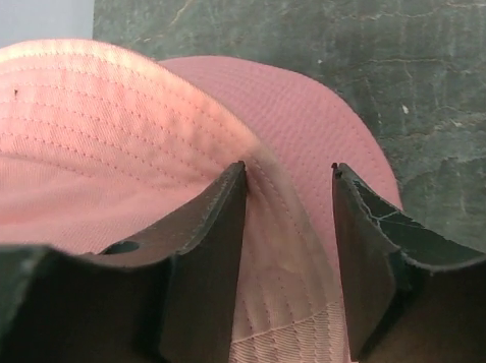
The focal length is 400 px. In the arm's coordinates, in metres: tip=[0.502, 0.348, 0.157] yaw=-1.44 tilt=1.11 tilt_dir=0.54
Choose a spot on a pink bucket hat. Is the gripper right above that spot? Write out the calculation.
Pink bucket hat: at (94, 137)
Going straight down, the gripper lands at: (289, 176)
Error right in the picture ≈ -0.053 m
Error up in the picture ≈ 0.014 m
Picture right, in the arm's axes = (cos(yaw), sin(yaw)) = (cos(-1.44), sin(-1.44)) = (0.130, -0.991)
Picture up, in the arm's axes = (-sin(yaw), cos(yaw)) = (0.991, 0.130)
Move = error right · picture right + error up · picture up = -0.053 · (0.130, -0.991) + 0.014 · (0.991, 0.130) = (0.007, 0.054) m
Goal = tip + move = (0.502, 0.348) + (0.007, 0.054) = (0.509, 0.402) m
Distance to move = √(0.007² + 0.054²) = 0.054 m
Lined up (within 0.02 m)? 0.054 ≥ 0.02, so no
